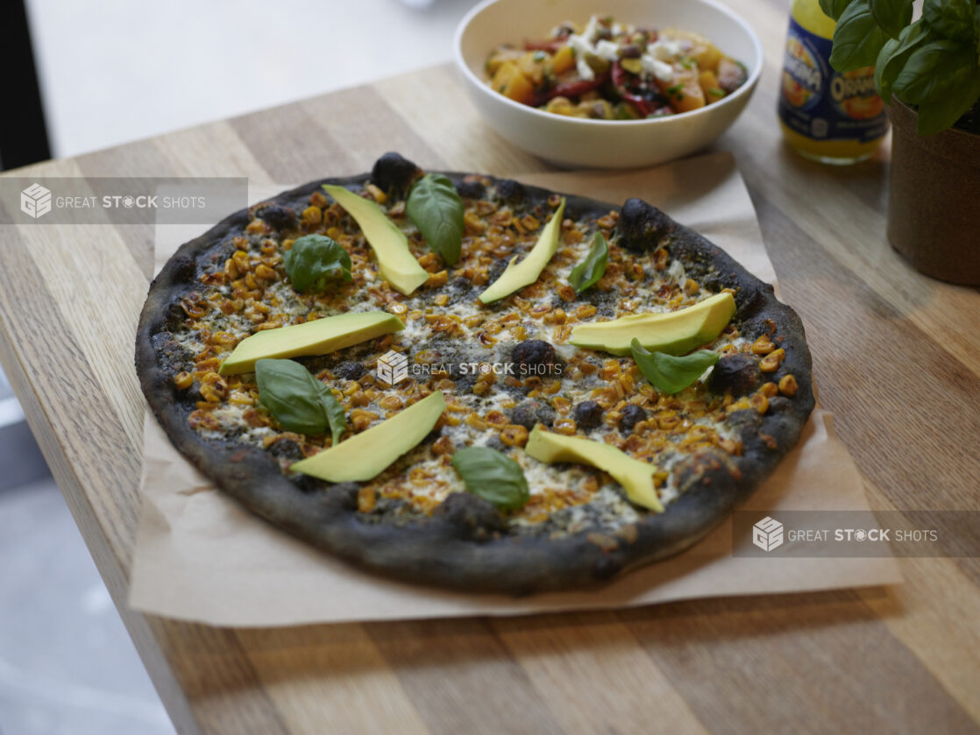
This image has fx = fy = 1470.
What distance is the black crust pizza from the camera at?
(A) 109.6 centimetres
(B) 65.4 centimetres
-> B
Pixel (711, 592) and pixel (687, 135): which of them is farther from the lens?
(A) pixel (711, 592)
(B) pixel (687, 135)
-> B
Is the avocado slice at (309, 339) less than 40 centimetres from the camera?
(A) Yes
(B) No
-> B
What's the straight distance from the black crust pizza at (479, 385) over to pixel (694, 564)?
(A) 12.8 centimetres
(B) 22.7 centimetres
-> A
